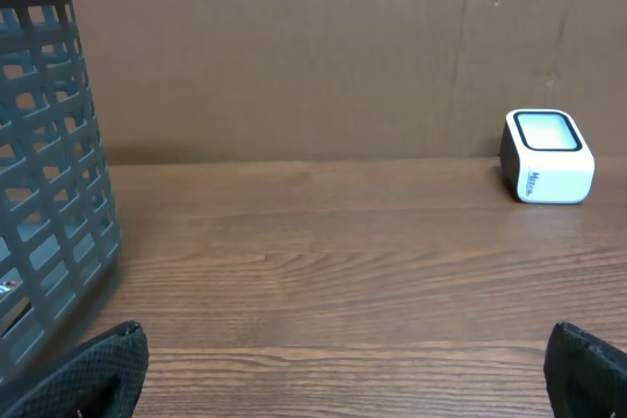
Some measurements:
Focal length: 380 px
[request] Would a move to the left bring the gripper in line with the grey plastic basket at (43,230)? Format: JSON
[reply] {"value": true}
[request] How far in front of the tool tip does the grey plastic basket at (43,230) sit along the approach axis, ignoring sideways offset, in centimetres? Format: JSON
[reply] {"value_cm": 16.4}
